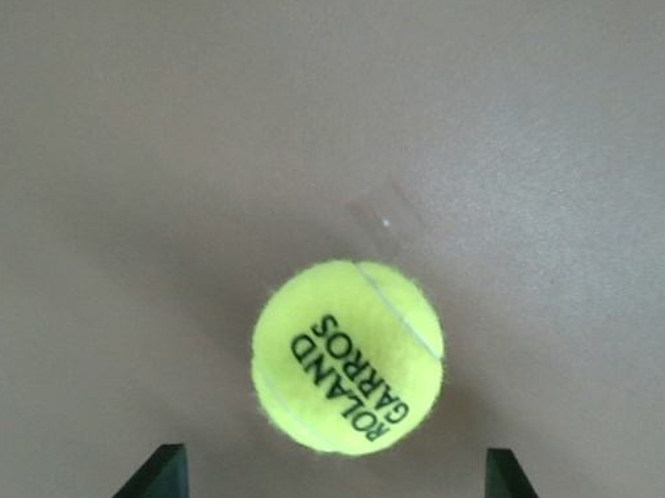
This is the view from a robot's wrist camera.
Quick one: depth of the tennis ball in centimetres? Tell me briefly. About 15.4 cm.
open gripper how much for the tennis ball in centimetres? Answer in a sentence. I'd say 6.1 cm.
